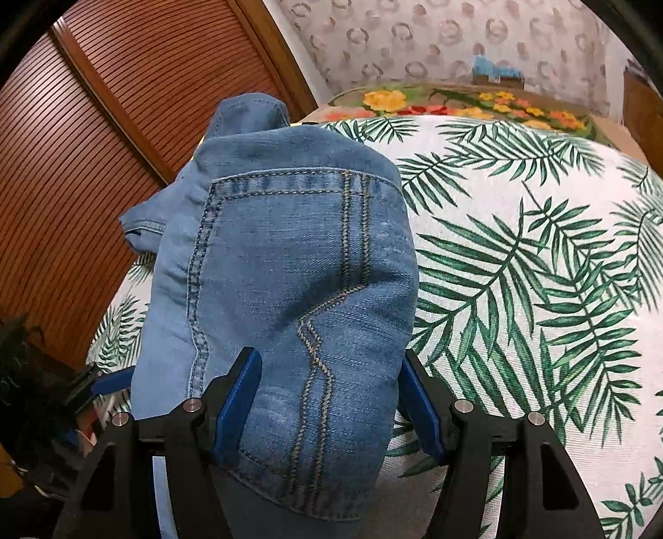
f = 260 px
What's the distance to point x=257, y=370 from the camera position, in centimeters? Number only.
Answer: 10.1
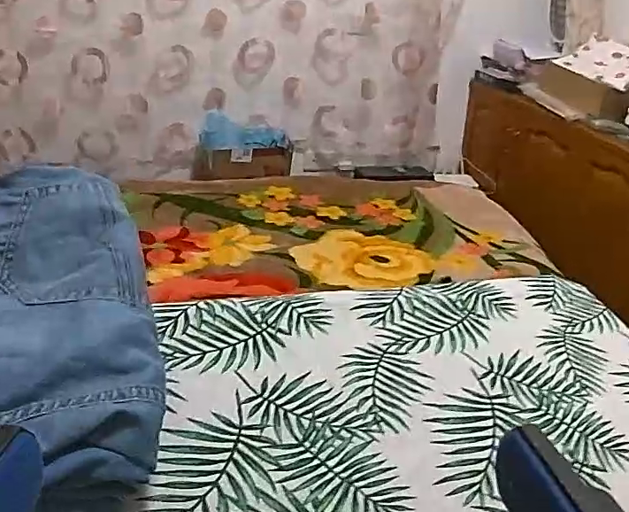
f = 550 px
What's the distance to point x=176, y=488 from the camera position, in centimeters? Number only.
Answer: 30.9
